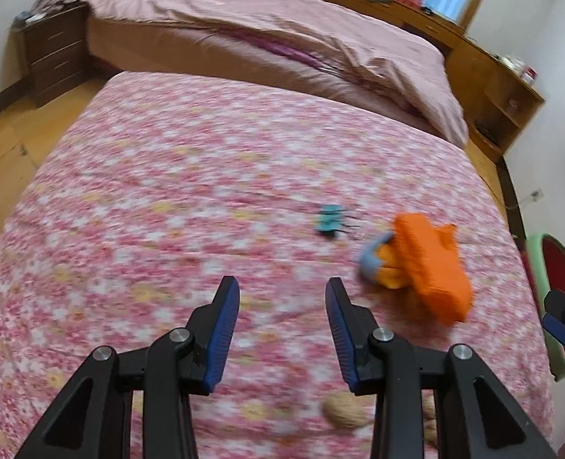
From the viewpoint of this photo, the surface at x=393, y=31 is 135 centimetres away.
Of the two, the surface at x=214, y=170 and the surface at x=177, y=367, the farther is the surface at x=214, y=170.
In camera coordinates, the surface at x=69, y=308 has a depth of 13 centimetres.
Measured from the camera, the farther of the surface at x=137, y=234 and the surface at x=220, y=371 is the surface at x=137, y=234.
The surface at x=69, y=308 and the surface at x=171, y=217 sit about 10 centimetres from each other.
The scene depth at the surface at x=171, y=217 is 18 centimetres.
Measured in 3D, the distance from the surface at x=214, y=170 to the surface at x=177, y=367 is 18 centimetres.
